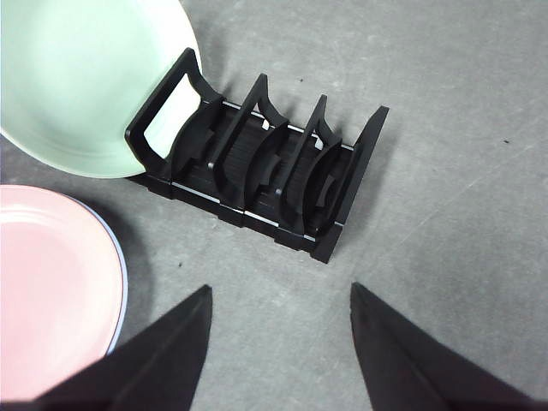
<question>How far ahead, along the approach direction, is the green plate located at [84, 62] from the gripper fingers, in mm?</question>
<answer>240 millimeters</answer>
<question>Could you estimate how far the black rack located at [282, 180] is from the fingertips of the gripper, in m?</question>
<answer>0.169 meters</answer>
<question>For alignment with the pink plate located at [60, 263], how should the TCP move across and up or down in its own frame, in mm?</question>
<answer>left 180 millimeters; down 87 millimeters</answer>
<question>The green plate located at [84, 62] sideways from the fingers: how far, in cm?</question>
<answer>left 16.4 centimeters</answer>
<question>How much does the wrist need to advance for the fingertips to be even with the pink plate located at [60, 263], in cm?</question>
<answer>17.4 centimeters</answer>
